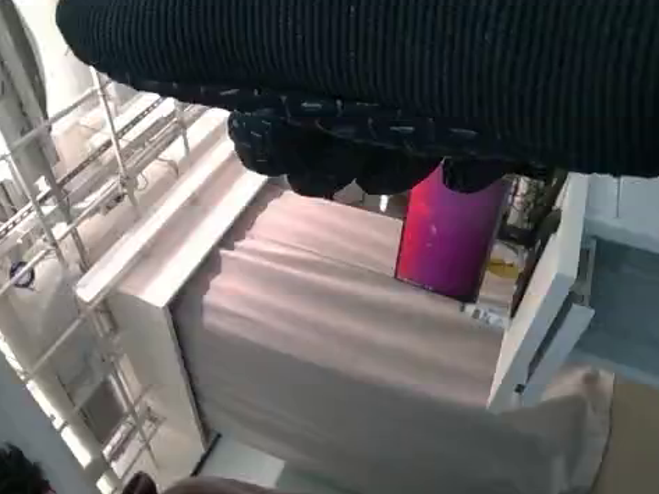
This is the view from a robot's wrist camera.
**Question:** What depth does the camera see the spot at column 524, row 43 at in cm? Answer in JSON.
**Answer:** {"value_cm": 6.6}

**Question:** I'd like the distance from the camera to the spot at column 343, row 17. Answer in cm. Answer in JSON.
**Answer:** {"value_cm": 7.2}

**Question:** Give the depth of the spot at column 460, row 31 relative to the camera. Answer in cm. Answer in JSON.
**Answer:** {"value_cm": 6.9}

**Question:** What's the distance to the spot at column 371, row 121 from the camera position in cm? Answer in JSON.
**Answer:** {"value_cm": 8.0}

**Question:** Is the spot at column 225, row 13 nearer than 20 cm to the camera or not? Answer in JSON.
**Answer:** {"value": true}

